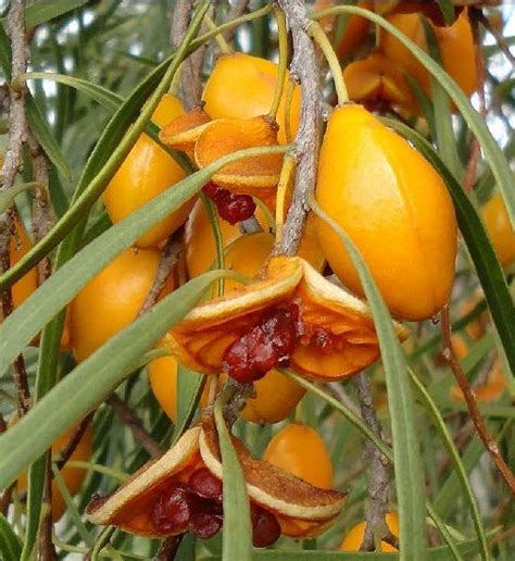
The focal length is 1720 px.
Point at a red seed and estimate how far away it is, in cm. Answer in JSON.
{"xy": [263, 526], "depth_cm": 15.5}
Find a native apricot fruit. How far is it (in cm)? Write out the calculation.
Pixel: (386, 213)
Opposite edges: (338, 109), (431, 315)
Apparent size = √((431 − 338)² + (315 − 109)²) = 226 px
Physical size ≈ 2.0 cm
Distance from the camera = focal length × physical size ÷ apparent size = 1720 × 2.0 ÷ 226 = 15.2 cm
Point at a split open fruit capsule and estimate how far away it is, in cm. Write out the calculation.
Pixel: (202, 490)
Opposite edges: (93, 499), (343, 499)
Apparent size = 343 − 93 = 250 px
Physical size ≈ 2.2 cm
Distance from the camera = focal length × physical size ÷ apparent size = 1720 × 2.2 ÷ 250 = 15.1 cm
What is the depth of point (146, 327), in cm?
13.3
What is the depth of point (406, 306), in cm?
15.6
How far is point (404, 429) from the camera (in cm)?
13.0
